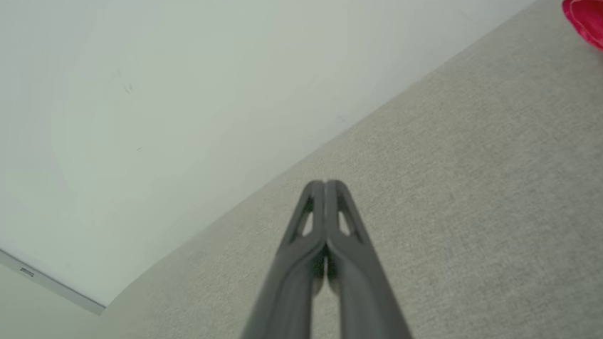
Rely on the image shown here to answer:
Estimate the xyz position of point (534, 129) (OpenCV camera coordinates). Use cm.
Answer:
(16.2, -2.8, 23.2)

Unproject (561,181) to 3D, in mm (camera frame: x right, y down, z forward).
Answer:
(153, 7, 194)

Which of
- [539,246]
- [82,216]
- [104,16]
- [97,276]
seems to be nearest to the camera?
[539,246]

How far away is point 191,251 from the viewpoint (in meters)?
0.56

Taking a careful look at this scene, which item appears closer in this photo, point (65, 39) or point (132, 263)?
point (65, 39)

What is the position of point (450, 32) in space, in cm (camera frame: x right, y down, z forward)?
(24.8, -23.0, 56.6)

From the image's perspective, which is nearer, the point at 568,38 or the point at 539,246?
the point at 539,246

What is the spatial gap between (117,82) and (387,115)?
1.800 feet

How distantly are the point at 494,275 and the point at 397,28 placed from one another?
1.613 ft

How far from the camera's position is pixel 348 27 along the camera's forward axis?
584 millimetres

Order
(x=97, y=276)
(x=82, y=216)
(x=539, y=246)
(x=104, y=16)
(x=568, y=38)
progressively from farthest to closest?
(x=97, y=276) → (x=82, y=216) → (x=104, y=16) → (x=568, y=38) → (x=539, y=246)

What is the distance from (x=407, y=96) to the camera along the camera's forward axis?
415 millimetres

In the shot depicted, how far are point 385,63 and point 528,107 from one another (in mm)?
385

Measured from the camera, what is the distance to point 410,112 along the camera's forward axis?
372mm

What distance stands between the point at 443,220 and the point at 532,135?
8.6 cm

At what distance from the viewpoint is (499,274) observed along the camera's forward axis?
184 millimetres

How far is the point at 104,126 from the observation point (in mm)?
751

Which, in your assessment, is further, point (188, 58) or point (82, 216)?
point (82, 216)

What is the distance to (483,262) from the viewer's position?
19.4cm

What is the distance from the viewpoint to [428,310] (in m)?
0.20

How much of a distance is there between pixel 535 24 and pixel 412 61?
28.2cm

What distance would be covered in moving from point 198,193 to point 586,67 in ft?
2.44

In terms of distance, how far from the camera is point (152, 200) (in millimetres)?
846
